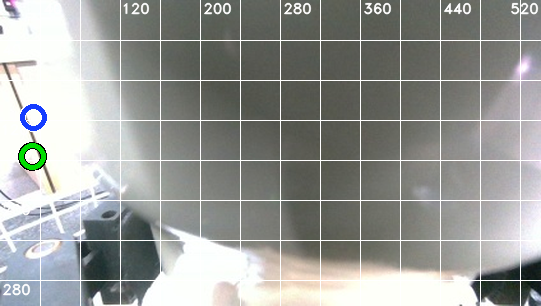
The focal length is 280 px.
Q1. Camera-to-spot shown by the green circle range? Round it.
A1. around 1.3 m

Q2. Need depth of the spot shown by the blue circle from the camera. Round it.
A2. around 1.2 m

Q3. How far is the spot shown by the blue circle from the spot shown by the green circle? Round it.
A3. around 0.2 m

